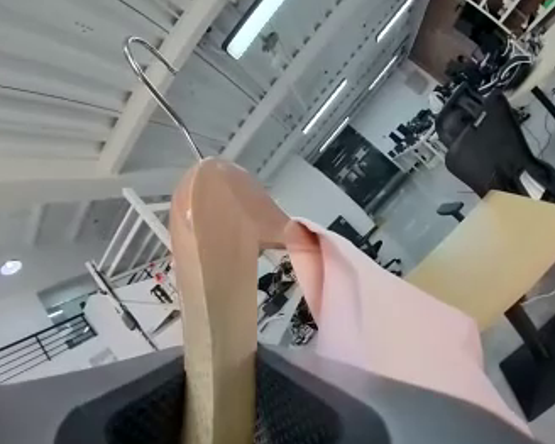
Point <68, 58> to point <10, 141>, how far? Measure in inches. 26.7 in.
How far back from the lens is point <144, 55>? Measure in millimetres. 1494 mm.
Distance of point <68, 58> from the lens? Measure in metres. 1.066 m.
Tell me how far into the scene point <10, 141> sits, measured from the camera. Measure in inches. 42.5 in.
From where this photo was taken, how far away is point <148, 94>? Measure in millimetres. 1624 mm.
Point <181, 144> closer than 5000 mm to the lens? Yes.
